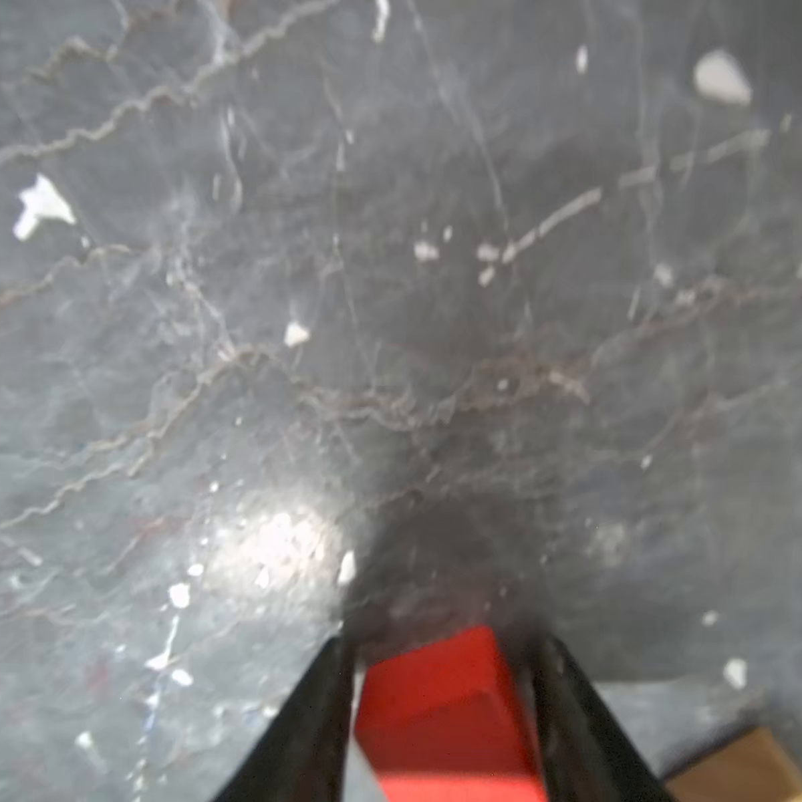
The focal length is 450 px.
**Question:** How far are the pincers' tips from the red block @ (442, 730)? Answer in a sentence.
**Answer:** Right now, the red block @ (442, 730) is 1.4cm from the gripper tips.

